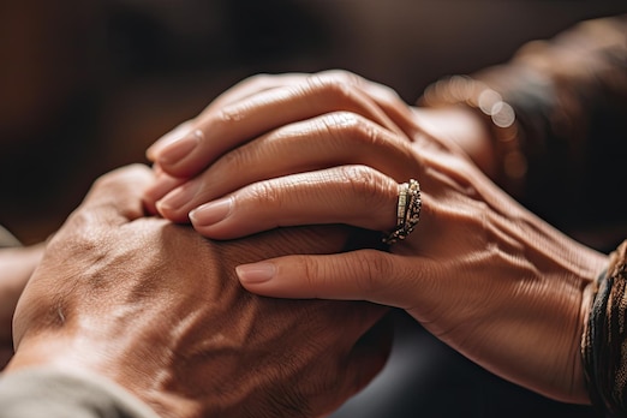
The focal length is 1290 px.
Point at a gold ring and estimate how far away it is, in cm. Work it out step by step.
Pixel: (406, 212)
Edge pixels: (393, 243), (414, 179)
Size in pixels = sqrt((414 - 393)^2 + (243 - 179)^2) = 67 px
Real size ≈ 2.0 cm
Distance from the camera = focal length * real size / size in pixels = 1290 * 2.0 / 67 = 38.5 cm
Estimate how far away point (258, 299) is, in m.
0.381
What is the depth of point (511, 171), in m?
0.543
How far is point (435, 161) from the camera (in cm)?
41.4
